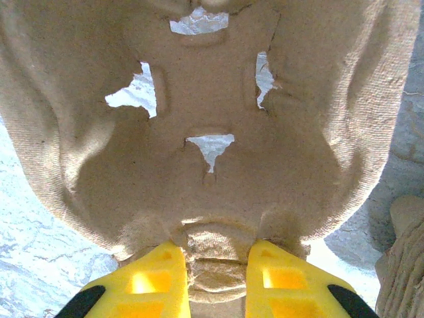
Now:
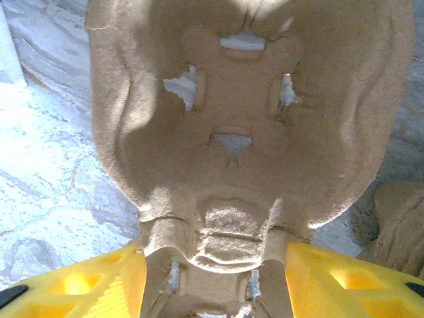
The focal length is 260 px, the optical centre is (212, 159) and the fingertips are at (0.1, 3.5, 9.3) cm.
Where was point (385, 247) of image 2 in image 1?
[397, 257]
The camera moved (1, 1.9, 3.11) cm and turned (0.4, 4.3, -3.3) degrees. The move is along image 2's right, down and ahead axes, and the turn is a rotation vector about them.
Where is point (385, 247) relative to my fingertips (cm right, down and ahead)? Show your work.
Match in image 1: (397, 257)
Lens distortion: small
With the camera's turn undone = (397, 257) rotated by (-0.4, -4.3, 3.3) degrees = (364, 264)
Disparity in x = 364 - 385 = -21 px
Pixels from centre = 364 - 212 = 152 px
Depth = (focal length × move right - pixels from centre × move ahead) / disparity = (260 × 1 - 152 × 3.11) / (-21) = (260 - 472.72) / (-21) = -212.72 / (-21) = 10.1 cm
Right of the camera = (x - centre x) × depth / focal length = (385 - 212) × 10.1 / 260 = 6.7 cm
Down from the camera = (y - centre y) × depth / focal length = (247 - 159) × 10.1 / 260 = 3.4 cm
Offset = (right, down, depth) - fingertips = (6.7, 3.4, 10.1) - (0.1, 3.5, 9.3) = (6.6, -0.1, 0.8) cm
Between the fingers? no
